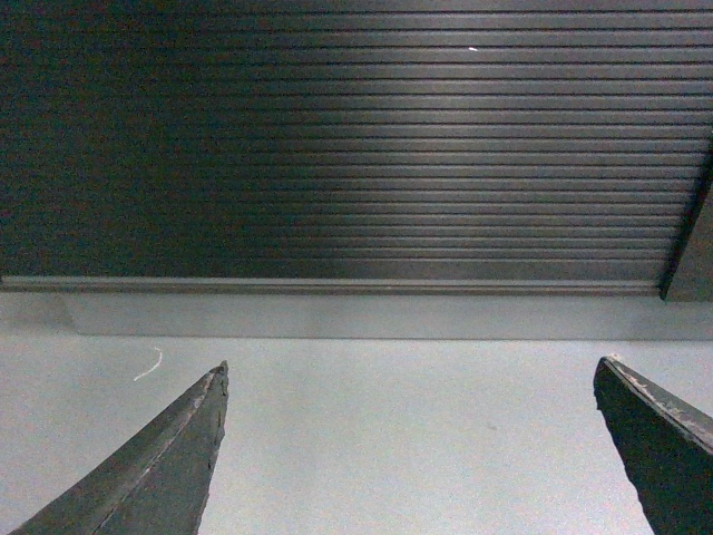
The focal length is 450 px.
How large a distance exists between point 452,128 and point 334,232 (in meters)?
0.268

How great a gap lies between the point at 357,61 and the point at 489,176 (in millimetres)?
284

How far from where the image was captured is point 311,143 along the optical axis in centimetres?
73.1

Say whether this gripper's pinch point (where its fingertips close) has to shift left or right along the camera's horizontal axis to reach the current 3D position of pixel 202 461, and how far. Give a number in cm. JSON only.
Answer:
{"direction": "left", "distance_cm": 4.1}

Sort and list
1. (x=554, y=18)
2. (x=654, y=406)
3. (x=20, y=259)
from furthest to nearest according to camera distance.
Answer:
(x=20, y=259)
(x=554, y=18)
(x=654, y=406)

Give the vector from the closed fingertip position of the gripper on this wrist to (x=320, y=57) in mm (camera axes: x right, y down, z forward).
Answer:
(-78, -352, 568)

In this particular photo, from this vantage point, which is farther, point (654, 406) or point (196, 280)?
point (196, 280)

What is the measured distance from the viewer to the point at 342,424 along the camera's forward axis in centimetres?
79.2

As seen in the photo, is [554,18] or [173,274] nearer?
[554,18]

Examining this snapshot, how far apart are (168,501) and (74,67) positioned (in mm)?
804

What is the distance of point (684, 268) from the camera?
806mm

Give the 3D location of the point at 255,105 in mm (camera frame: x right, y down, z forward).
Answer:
(-174, -269, 702)

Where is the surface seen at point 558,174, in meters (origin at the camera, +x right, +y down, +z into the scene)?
(0.324, -0.171, 0.751)

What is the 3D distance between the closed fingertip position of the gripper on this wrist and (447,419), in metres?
0.754

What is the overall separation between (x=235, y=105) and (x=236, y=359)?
52.0cm

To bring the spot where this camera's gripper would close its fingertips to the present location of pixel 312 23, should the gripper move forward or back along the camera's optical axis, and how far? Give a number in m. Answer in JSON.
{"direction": "forward", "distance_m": 0.546}

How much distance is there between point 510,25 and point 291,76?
331 millimetres

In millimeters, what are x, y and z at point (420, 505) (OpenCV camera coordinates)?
(82, 347, 672)

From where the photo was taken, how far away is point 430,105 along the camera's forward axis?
2.311 ft

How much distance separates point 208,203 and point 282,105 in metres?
0.215

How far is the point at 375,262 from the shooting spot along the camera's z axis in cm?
83.9

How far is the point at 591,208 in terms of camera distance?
781 mm

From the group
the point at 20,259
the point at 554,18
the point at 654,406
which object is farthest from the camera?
the point at 20,259

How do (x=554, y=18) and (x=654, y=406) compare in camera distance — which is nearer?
(x=654, y=406)

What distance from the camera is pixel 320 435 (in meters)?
0.772

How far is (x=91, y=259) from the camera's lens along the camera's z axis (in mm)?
840

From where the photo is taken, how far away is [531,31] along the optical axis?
25.51 inches
